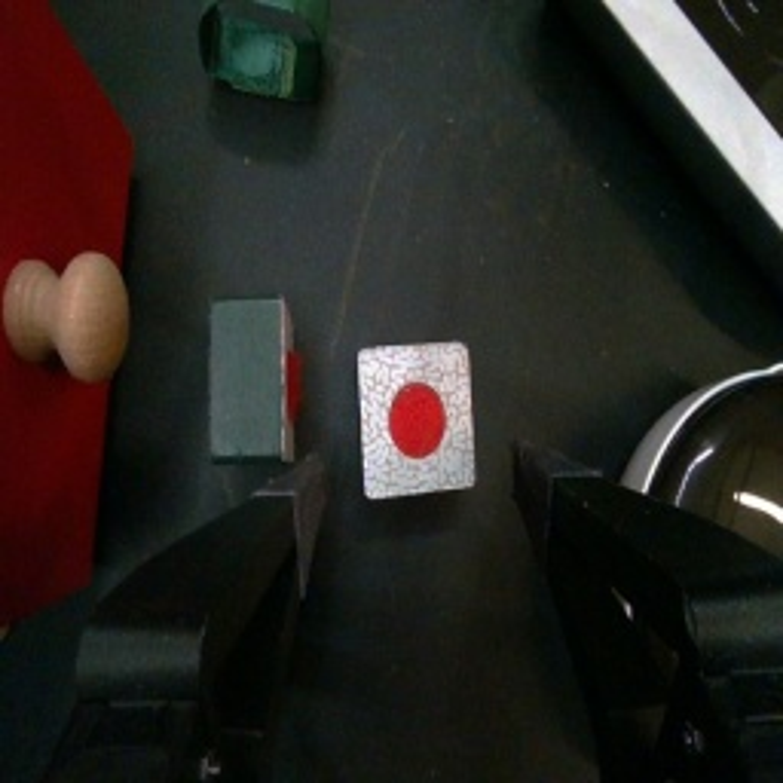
the black table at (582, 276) depth ... 190 millimetres
the dark green-sided block width, estimated ... 22 millimetres
the dark green-sided block range from camera ... 143 millimetres
